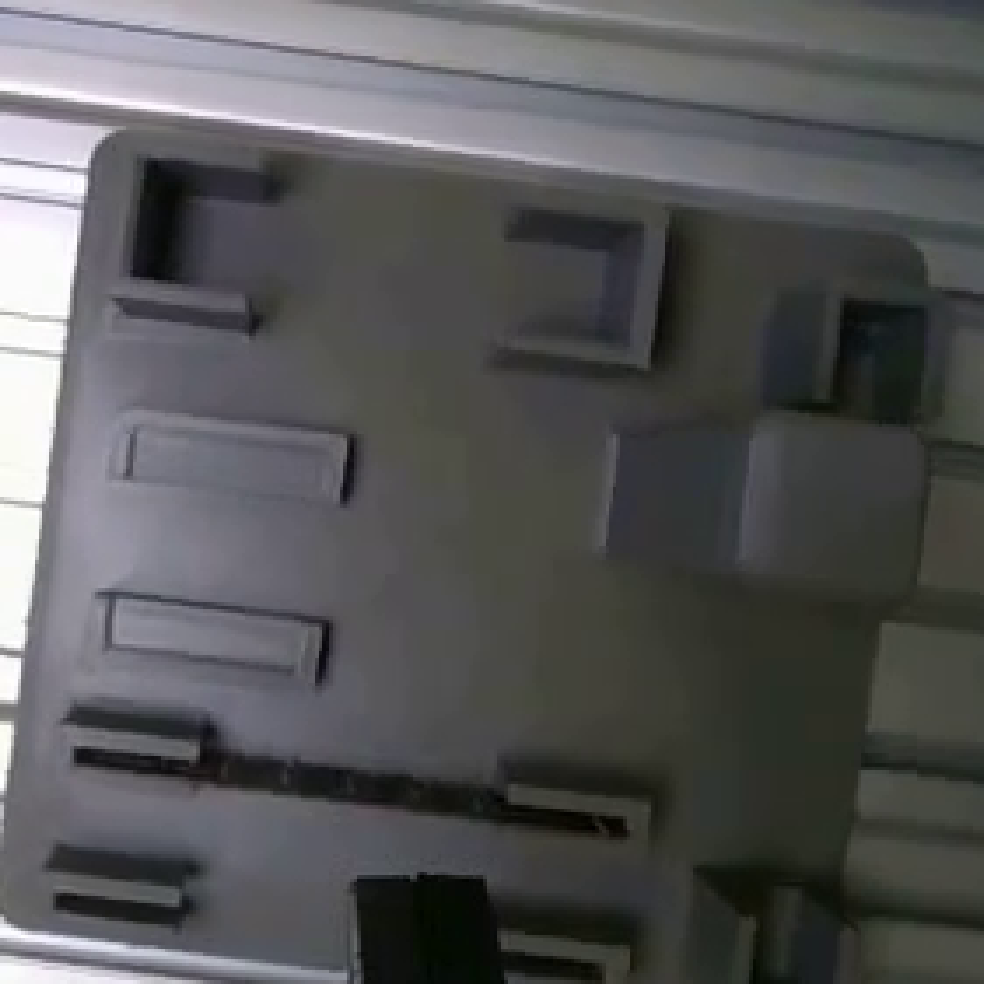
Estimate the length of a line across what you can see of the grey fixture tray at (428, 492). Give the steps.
True size: about 21.4 cm
Edges: (48, 523), (873, 641)
Size in pixels = sqrt((873 - 48)^2 + (641 - 523)^2) = 833 px
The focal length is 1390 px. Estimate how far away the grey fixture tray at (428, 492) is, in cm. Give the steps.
Distance from the camera = focal length * true size / size in pixels = 1390 * 21.4 / 833 = 35.7 cm
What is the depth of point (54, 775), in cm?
35.2
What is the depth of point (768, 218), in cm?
35.4
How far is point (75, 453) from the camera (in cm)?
35.1
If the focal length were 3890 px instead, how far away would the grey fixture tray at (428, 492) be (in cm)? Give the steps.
Distance from the camera = focal length * true size / size in pixels = 3890 * 21.4 / 833 = 99.9 cm
